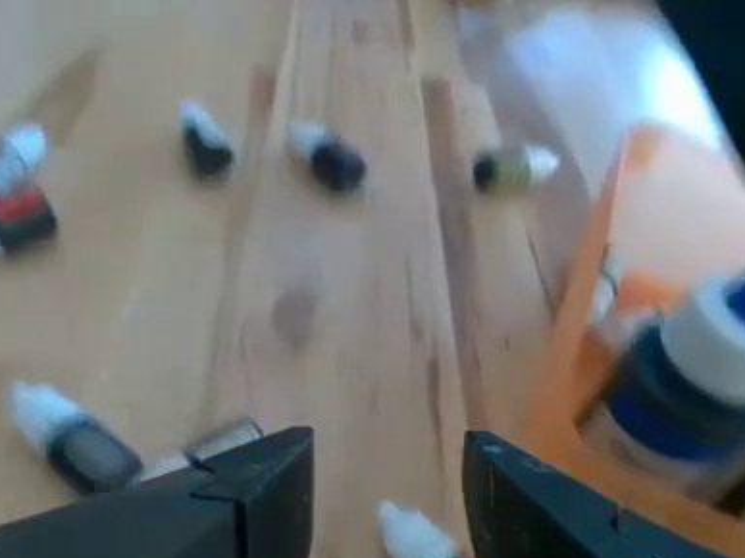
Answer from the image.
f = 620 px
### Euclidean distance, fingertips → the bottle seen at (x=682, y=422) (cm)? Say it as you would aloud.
Seven centimetres.

